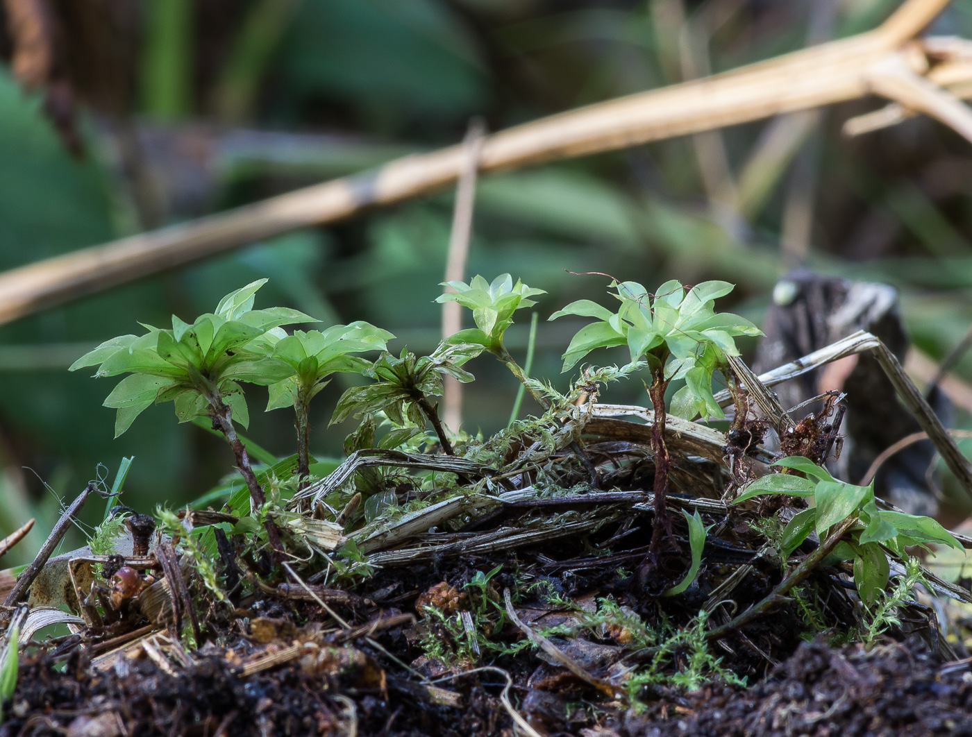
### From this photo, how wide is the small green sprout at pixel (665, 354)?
1.2 cm.

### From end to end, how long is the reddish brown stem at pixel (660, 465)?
1.2 cm.

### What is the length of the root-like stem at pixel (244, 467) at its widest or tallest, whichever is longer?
1.1 cm.

